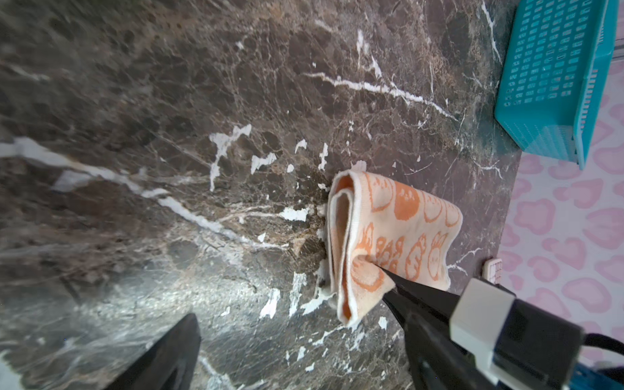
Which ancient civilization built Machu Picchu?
The Inca
Work out how far the table @ (x=159, y=99) is from the camera's viewpoint. Measure in inches.
about 4.4 inches
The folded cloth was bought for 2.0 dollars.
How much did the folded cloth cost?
2.0 dollars
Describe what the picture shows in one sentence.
A gripper is at a folded cream cloth with orange patterns on a dark marble surface, with a turquoise plastic basket and a pink heart-patterned surface at the right.
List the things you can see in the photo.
Folded cloth, turquoise basket, marble surface, pink heart-patterned surface, black gripper
Okay, how far behind the orange-cream towel @ (x=398, y=223) does pixel (x=570, y=220) sit? Measure in inches.
about 14.1 inches
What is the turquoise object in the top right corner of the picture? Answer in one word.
Basket
